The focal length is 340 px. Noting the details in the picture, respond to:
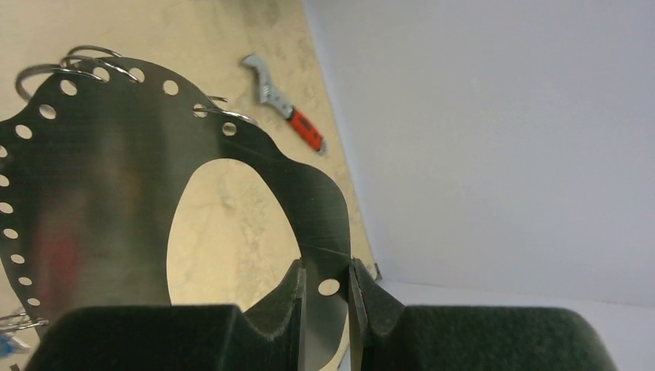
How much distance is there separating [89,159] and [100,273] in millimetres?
39

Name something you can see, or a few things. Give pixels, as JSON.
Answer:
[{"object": "keyring", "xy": [80, 73]}]

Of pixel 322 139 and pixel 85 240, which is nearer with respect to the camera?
pixel 85 240

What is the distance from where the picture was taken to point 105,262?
10.5 centimetres

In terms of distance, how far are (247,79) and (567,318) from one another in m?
0.510

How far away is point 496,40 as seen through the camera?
1.837 feet

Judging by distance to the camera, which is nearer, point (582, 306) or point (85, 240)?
point (85, 240)

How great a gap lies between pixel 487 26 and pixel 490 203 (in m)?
0.355

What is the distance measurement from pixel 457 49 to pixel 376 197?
37.9 centimetres

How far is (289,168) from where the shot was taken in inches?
4.21

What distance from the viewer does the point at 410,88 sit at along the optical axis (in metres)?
0.661

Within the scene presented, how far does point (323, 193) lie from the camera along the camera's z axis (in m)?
0.114

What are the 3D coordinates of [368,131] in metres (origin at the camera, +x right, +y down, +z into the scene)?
(0.078, -0.131, 0.744)

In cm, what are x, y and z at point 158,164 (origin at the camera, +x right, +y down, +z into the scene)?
(-5.1, -0.8, 9.7)

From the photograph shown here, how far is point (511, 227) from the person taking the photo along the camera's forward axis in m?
0.732

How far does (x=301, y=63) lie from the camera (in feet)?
2.023

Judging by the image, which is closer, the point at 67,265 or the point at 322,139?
the point at 67,265

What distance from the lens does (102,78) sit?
8.6cm
